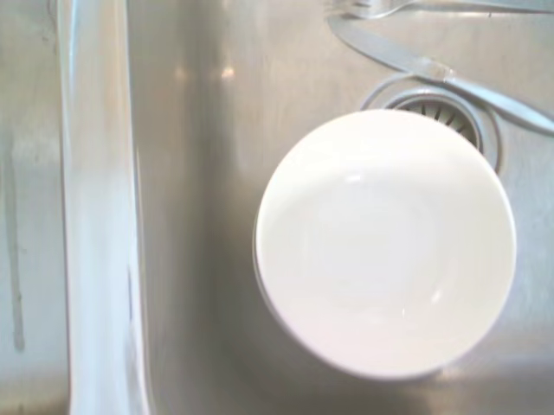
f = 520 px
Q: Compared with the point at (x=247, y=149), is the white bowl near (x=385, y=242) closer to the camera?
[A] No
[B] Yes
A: B
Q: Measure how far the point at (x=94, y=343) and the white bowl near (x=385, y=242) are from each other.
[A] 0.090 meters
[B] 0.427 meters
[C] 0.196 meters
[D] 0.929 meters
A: C
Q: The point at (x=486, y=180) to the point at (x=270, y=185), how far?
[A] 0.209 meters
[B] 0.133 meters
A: B
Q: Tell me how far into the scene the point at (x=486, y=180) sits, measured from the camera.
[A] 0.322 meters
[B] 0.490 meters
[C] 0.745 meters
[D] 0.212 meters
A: A
